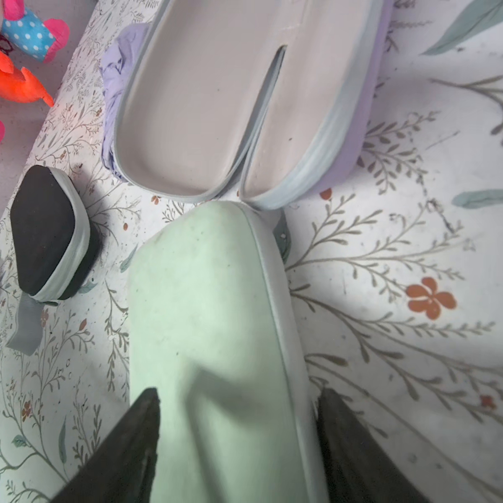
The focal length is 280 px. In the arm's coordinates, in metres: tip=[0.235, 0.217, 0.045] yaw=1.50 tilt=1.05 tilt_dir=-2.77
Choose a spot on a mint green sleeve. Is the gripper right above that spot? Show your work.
Mint green sleeve: pixel (213, 327)
Going straight down, the gripper lands at: (239, 406)
Offset right in the image: about -0.002 m
Offset up in the image: about 0.023 m
Image right, in the arm's axes = (cos(yaw), sin(yaw)) = (cos(1.50), sin(1.50)) = (0.071, 0.997)
Image up, in the arm's axes = (-sin(yaw), cos(yaw)) = (-0.997, 0.071)
Move = offset right * image right + offset up * image up = -0.002 * (0.071, 0.997) + 0.023 * (-0.997, 0.071) = (-0.023, 0.000) m
Target = tip + move = (0.235, 0.217) + (-0.023, 0.000) = (0.212, 0.217) m
Length of the move = sqrt((-0.023)^2 + 0.000^2) = 0.023 m
Lined up (within 0.02 m)? 0.023 >= 0.02, so no
